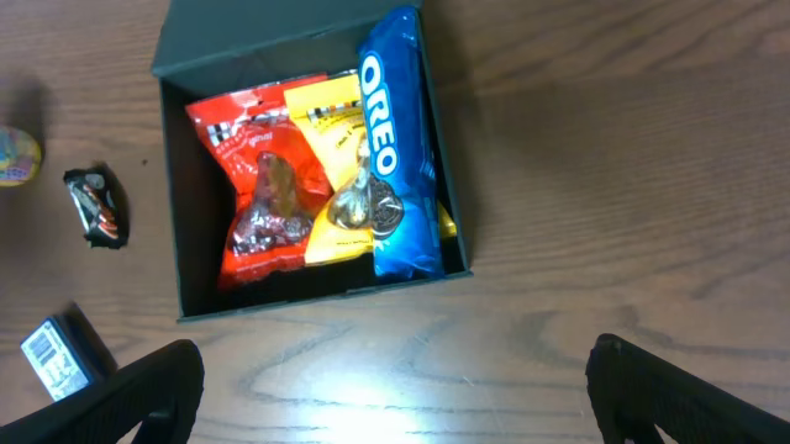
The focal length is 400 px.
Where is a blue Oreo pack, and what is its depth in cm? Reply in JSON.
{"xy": [407, 252], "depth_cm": 24.1}
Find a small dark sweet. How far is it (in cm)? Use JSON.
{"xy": [94, 189], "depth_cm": 35.4}
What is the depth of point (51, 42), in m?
0.40
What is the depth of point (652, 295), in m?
0.29
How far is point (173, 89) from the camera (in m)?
0.30
